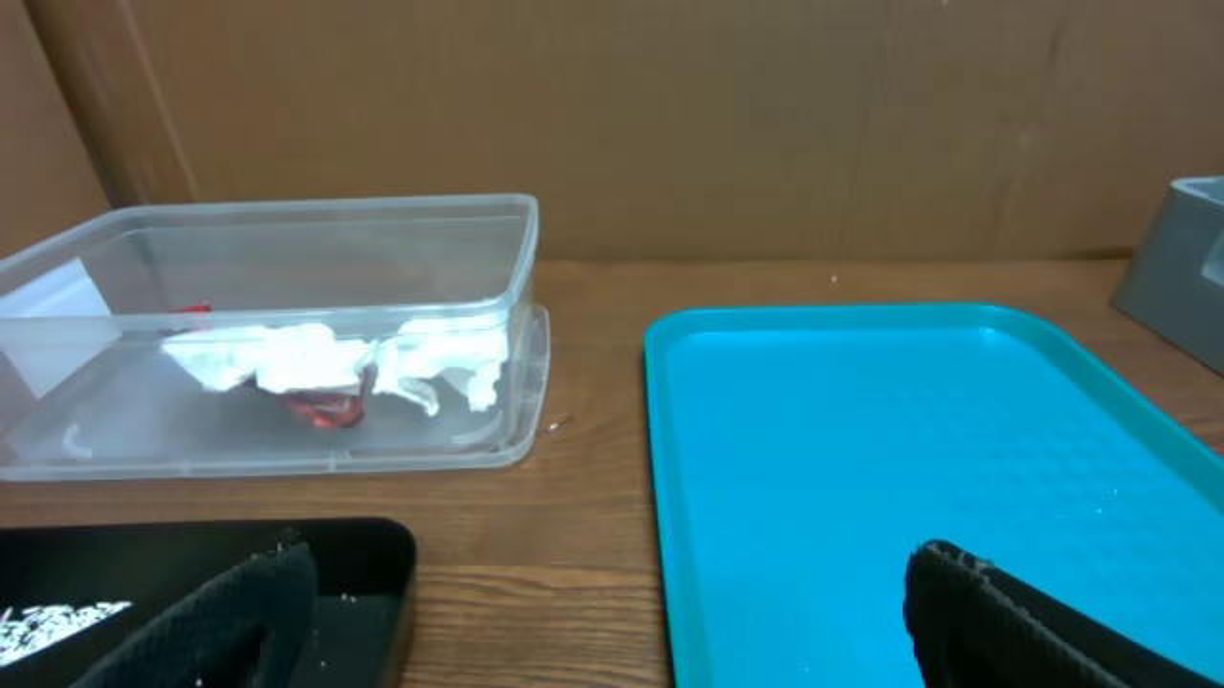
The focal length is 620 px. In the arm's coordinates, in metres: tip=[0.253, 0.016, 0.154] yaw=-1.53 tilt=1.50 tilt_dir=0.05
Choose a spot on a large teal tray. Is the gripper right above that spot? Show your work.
Large teal tray: pixel (873, 429)
Where the gripper would land: below the picture
Gap right in the picture ~ 0.157 m
Gap up in the picture ~ 0.243 m
Picture right, in the arm's axes = (cos(yaw), sin(yaw)) = (cos(-1.53), sin(-1.53)) = (0.041, -0.999)
Picture up, in the arm's axes = (-sin(yaw), cos(yaw)) = (0.999, 0.041)
Move = gap right * picture right + gap up * picture up = 0.157 * (0.041, -0.999) + 0.243 * (0.999, 0.041) = (0.249, -0.147) m
Target = tip + move = (0.253, 0.016) + (0.249, -0.147) = (0.502, -0.131) m
Distance to move = sqrt(0.249**2 + (-0.147)**2) = 0.289 m
Lined up (within 0.02 m)? 0.289 >= 0.02, so no
